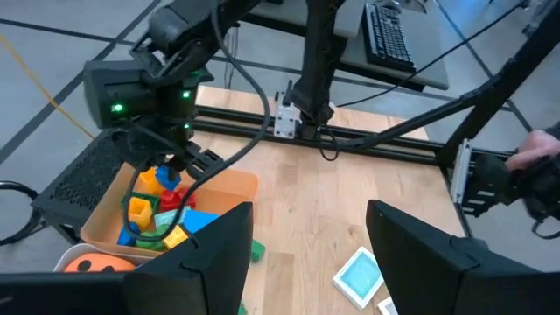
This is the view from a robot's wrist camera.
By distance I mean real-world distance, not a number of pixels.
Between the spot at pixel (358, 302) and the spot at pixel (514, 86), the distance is 50.5 cm.
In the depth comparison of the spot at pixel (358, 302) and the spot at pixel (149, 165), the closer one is the spot at pixel (149, 165).
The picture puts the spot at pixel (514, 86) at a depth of 54.5 cm.
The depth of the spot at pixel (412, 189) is 66.9 cm.
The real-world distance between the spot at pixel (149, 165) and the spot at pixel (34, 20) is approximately 296.3 cm.
